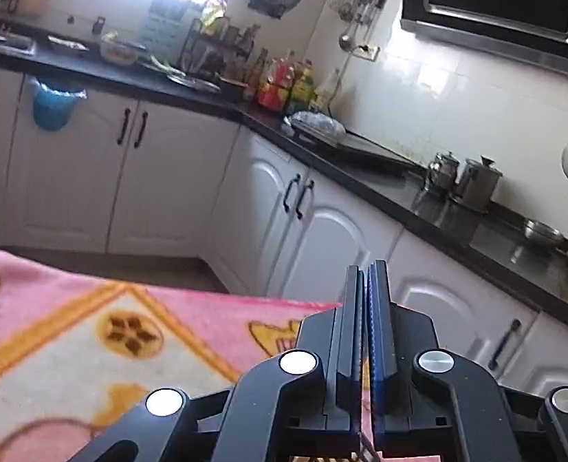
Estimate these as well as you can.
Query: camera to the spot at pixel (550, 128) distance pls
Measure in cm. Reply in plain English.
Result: The spot at pixel (550, 128) lies at roughly 117 cm from the camera.
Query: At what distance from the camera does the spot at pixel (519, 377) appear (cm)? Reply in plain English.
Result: The camera is separated from the spot at pixel (519, 377) by 75 cm.
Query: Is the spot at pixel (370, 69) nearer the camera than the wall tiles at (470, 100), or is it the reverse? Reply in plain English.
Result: Comparing the spot at pixel (370, 69) and the wall tiles at (470, 100), the smaller distance from the camera belongs to the wall tiles at (470, 100).
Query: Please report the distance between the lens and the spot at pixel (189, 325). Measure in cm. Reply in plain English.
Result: The estimated depth of the spot at pixel (189, 325) from the camera is 59 cm.
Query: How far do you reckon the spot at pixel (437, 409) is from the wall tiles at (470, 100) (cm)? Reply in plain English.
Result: The 3D distance between the spot at pixel (437, 409) and the wall tiles at (470, 100) comes to 159 cm.
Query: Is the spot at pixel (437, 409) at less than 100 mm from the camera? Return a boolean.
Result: true
